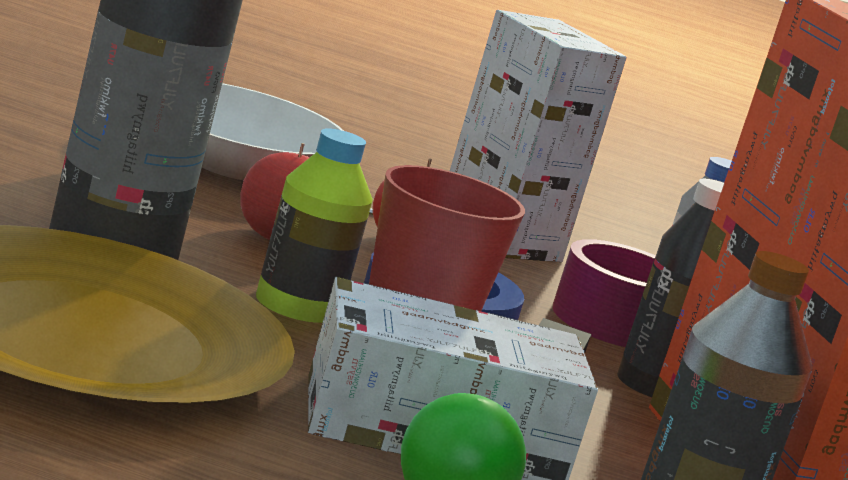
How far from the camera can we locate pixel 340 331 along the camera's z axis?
1.033 meters

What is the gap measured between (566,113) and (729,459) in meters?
0.483

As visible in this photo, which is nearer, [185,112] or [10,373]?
[10,373]

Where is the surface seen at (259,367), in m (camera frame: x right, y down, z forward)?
(-0.095, 0.074, 1.084)

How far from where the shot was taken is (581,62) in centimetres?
142.7

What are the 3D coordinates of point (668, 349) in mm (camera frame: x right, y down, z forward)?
(160, 72, 1225)

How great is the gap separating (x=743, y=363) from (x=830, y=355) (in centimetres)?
7.1

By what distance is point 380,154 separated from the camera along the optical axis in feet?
5.441

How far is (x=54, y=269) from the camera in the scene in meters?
1.162

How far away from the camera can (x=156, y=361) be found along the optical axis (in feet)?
3.540

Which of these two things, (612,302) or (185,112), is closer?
(185,112)

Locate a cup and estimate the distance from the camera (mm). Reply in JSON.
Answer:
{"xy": [442, 237], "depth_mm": 1141}

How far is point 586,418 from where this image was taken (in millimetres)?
1058

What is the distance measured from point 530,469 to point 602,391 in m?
0.190

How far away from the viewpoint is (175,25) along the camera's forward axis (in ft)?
3.825

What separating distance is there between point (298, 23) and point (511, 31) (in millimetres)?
660

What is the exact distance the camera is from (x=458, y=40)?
224.9 centimetres

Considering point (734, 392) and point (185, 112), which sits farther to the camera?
point (185, 112)
